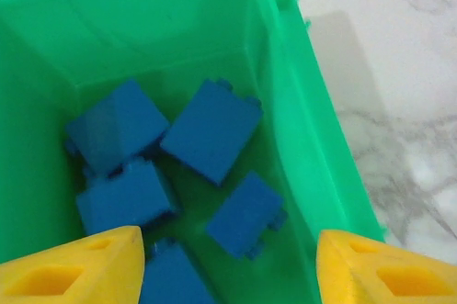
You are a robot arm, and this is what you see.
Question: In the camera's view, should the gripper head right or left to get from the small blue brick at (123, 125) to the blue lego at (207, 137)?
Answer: Right.

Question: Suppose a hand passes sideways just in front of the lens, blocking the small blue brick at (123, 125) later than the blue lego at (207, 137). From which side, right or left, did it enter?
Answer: Right.

